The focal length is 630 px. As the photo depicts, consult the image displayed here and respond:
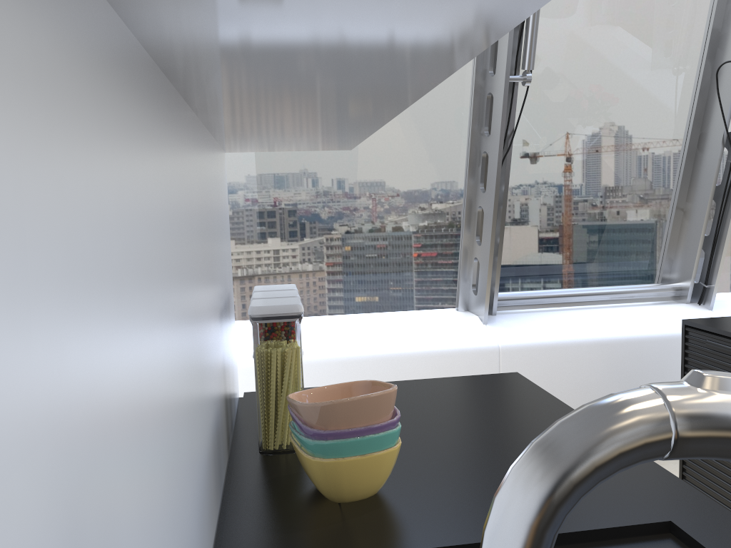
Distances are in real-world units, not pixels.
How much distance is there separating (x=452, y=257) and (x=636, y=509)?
8.64 ft

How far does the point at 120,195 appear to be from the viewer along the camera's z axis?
1.58 feet

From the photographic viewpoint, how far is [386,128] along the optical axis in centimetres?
329

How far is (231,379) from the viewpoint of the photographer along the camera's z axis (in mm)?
1521

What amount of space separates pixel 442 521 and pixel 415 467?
8.6 inches

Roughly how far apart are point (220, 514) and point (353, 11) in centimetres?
89

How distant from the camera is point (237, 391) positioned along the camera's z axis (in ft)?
5.60

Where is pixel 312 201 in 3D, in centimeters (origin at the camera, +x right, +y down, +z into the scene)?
(-28, -39, 338)

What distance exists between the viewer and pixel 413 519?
102cm

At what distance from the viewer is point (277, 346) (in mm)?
1288

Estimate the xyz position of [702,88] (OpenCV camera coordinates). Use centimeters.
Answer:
(183, -101, 344)

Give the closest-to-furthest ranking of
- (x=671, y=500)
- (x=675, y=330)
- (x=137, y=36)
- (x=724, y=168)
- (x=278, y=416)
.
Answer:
1. (x=137, y=36)
2. (x=671, y=500)
3. (x=278, y=416)
4. (x=675, y=330)
5. (x=724, y=168)

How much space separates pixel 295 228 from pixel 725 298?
8.67 ft

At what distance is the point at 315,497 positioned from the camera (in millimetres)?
1113

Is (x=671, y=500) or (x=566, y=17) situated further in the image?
(x=566, y=17)

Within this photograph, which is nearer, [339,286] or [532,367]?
[532,367]

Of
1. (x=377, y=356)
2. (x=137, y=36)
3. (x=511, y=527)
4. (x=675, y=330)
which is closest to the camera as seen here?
(x=511, y=527)

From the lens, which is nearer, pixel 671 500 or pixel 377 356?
pixel 671 500

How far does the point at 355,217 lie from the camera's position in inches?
136

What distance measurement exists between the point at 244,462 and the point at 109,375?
36.0 inches

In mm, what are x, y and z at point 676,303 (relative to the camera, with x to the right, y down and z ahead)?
(1839, 175, 3745)

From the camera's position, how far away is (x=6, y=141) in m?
0.28

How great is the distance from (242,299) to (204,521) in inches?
106
